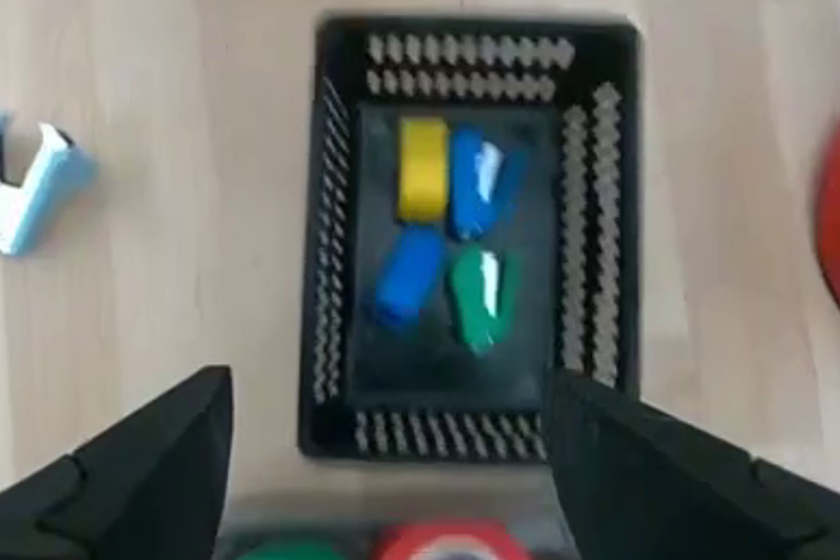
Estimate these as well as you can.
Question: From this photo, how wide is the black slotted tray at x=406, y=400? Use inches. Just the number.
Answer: 4.3

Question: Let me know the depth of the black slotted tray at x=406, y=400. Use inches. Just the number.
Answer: 11.2

